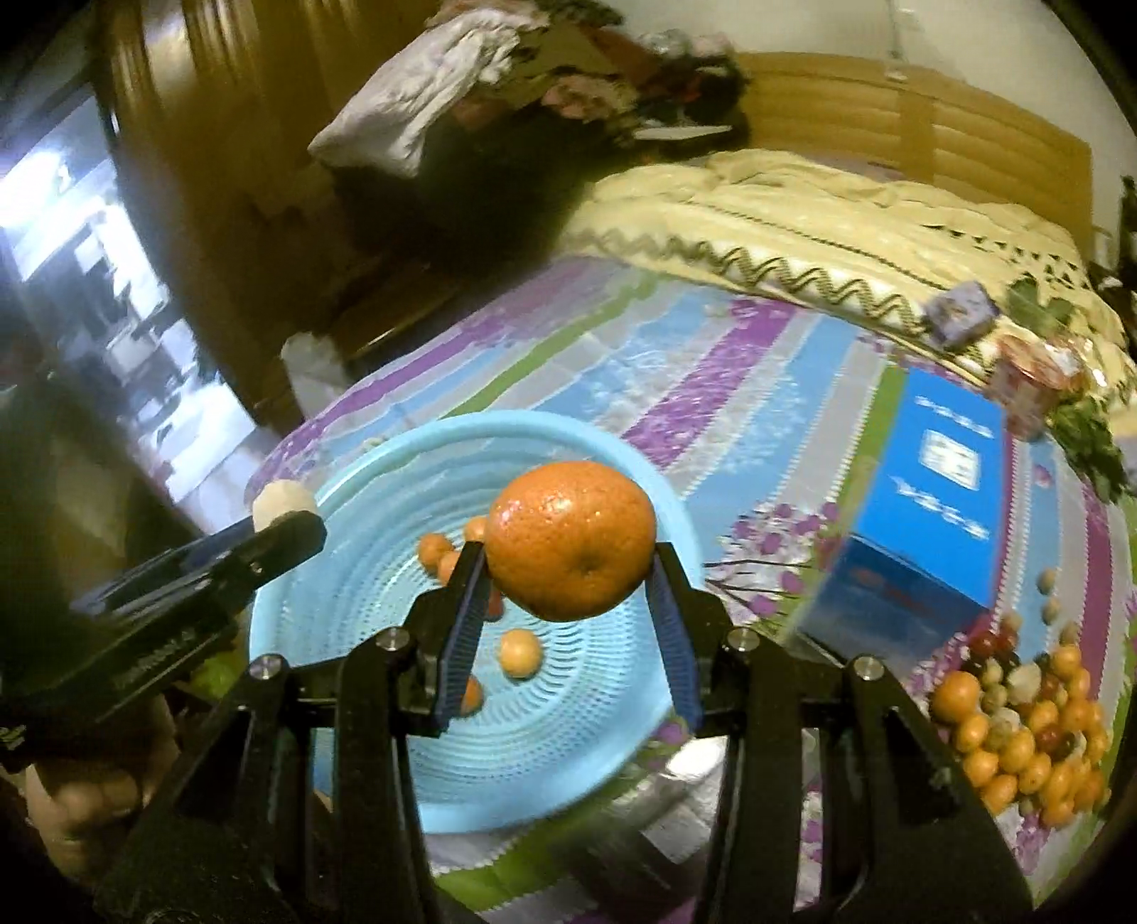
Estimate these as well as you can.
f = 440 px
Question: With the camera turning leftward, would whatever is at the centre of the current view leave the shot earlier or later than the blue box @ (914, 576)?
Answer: later

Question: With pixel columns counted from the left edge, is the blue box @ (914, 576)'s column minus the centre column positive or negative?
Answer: positive

